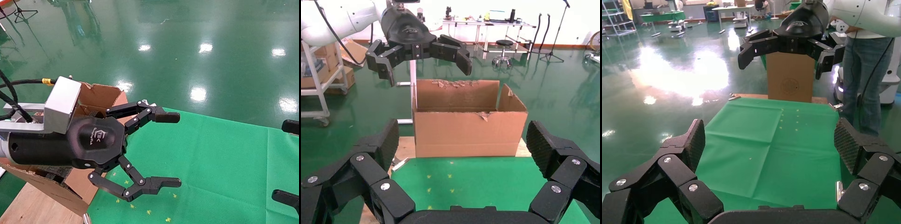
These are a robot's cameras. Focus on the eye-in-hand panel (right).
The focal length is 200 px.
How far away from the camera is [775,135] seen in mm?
866

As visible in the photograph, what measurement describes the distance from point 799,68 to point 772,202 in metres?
1.313

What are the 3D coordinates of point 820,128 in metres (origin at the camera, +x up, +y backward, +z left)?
(-0.075, -0.910, -0.313)

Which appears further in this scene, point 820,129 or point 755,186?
point 820,129

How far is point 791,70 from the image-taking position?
1.720 m

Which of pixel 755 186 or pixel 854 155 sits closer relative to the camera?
pixel 854 155

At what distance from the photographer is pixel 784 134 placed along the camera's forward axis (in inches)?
34.42

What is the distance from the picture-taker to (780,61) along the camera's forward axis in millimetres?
1692

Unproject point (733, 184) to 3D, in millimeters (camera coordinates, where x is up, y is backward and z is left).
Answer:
(-237, -661, 59)

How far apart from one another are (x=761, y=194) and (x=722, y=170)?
164mm

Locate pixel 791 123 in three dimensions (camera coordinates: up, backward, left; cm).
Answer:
(-5.3, -93.9, -18.5)

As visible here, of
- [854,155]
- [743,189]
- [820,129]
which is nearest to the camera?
[854,155]

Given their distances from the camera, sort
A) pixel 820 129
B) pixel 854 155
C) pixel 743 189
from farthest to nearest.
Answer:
1. pixel 820 129
2. pixel 743 189
3. pixel 854 155

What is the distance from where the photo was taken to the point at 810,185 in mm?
658

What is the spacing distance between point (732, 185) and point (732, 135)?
0.249m

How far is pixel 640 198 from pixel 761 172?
25.00 inches

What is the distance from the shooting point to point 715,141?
2.731 feet

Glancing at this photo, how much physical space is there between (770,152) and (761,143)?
6.4cm

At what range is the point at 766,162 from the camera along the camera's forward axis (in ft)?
2.415

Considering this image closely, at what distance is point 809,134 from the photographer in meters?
0.876

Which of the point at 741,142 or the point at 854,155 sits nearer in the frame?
the point at 854,155

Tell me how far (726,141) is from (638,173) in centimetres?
74.4

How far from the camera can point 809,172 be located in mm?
699
